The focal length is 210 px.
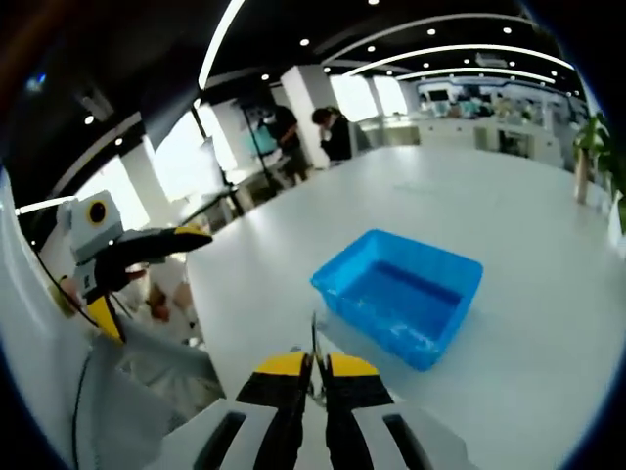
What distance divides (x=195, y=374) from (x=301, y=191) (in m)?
0.708

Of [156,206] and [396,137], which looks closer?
[396,137]

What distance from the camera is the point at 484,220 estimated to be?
0.998ft

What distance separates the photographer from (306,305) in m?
0.297

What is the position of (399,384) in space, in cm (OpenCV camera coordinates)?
(8.4, 13.3, 16.2)

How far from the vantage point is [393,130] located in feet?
8.769

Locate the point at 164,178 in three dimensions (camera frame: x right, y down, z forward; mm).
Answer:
(-2839, -1354, 2988)

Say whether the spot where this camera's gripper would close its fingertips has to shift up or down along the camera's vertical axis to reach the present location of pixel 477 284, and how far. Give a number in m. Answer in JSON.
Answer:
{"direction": "up", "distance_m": 0.027}

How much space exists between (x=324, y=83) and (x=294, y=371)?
14.422 ft

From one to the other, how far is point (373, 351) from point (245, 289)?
262 mm

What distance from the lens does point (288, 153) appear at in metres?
2.288

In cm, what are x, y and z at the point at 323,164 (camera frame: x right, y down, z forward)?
(15.4, -165.8, 378.9)

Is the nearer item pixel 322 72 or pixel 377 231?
pixel 377 231

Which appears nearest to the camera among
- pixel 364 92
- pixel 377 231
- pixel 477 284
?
pixel 477 284

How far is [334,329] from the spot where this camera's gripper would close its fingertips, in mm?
128

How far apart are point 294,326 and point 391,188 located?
471 millimetres

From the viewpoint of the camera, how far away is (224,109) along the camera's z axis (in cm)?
310.8

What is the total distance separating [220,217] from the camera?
210.0 centimetres

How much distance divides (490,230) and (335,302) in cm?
31.5

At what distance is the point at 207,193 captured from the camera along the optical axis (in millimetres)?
905

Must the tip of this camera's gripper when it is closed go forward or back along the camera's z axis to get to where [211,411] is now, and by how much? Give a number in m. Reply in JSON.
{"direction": "back", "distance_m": 0.079}

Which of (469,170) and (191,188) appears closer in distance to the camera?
(469,170)

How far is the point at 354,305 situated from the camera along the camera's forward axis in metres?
0.203

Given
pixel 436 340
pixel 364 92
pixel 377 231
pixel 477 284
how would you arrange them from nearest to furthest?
pixel 477 284, pixel 436 340, pixel 377 231, pixel 364 92

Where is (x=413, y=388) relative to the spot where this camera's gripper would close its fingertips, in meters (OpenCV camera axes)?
(0.091, 0.072, 0.027)

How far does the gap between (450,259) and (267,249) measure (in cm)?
38.6

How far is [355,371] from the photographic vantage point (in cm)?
8.1
